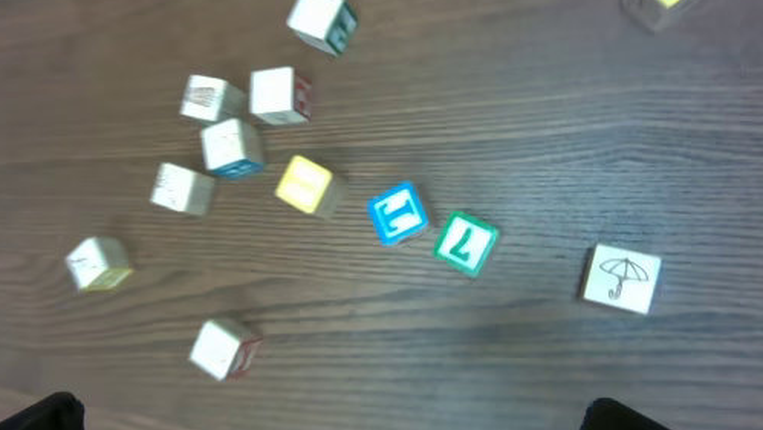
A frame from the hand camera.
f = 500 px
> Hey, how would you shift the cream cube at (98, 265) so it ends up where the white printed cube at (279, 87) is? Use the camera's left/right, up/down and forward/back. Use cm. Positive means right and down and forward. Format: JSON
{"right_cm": 14.5, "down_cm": -12.2, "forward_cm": -4.6}
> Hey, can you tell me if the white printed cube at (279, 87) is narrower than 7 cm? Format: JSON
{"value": true}
